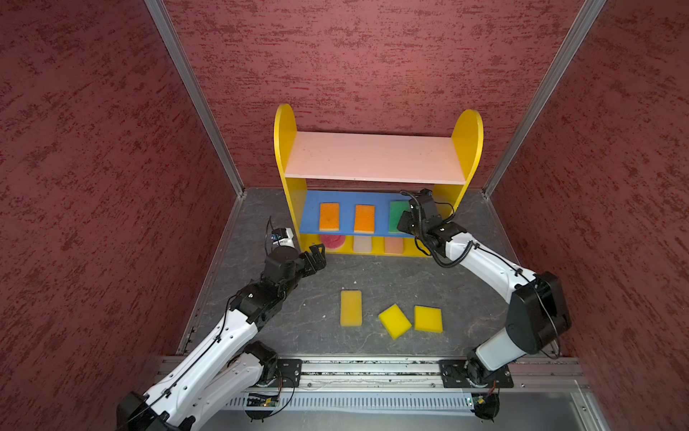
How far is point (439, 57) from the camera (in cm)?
82.3
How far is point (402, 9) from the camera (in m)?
0.73
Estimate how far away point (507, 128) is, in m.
1.04
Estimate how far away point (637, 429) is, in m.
0.62
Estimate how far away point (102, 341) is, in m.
0.58
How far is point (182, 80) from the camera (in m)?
0.86
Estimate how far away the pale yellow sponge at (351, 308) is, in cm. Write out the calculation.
Real size ~ 11.7 cm
Opposite edges: (351, 290), (351, 326)
Size in the image = 326 - 290 = 36 px
Focal length ~ 260 px
Distance = focal length * real size / size in the image = 260 * 11.7 / 36 = 84.5 cm
